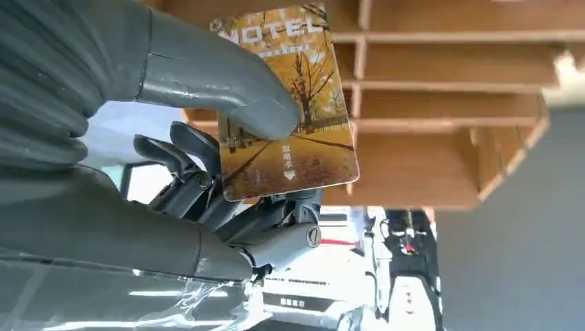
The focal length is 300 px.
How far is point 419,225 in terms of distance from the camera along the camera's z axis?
6.721ft

